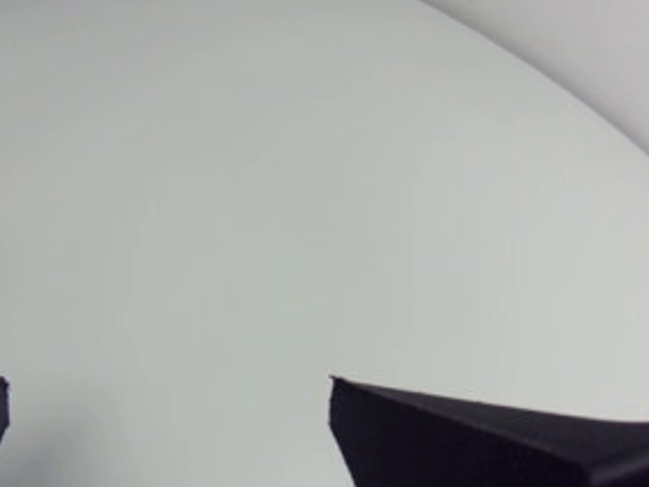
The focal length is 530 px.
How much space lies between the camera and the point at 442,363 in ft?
0.964

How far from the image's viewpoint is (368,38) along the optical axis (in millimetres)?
542

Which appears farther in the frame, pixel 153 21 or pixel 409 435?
pixel 153 21

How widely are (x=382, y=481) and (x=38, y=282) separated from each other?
0.221 metres

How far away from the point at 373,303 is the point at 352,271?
0.024 m

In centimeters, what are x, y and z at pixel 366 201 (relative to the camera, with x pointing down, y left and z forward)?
(-2.8, -2.9, 36.0)

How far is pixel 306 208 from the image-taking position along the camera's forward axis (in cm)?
33.9

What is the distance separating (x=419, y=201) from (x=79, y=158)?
0.237 meters

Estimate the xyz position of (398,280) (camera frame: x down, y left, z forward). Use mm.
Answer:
(22, -46, 323)

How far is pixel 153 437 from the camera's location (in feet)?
0.705

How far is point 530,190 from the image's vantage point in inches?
17.42

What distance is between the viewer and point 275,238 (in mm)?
314

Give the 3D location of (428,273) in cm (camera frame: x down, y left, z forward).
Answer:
(1.9, -6.8, 33.6)

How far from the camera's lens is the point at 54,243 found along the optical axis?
0.262 metres

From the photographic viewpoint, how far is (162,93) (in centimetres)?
37.6

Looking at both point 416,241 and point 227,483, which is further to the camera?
point 416,241

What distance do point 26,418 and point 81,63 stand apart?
297 millimetres

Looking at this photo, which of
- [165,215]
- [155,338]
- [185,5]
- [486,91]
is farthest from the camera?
[486,91]

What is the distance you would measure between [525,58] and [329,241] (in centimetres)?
52.6

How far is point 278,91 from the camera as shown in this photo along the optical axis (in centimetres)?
41.9

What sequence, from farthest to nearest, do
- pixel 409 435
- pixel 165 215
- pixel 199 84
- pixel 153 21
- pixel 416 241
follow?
pixel 153 21 > pixel 199 84 > pixel 416 241 > pixel 165 215 > pixel 409 435

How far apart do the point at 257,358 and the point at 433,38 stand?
0.491 m

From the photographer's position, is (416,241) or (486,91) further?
(486,91)
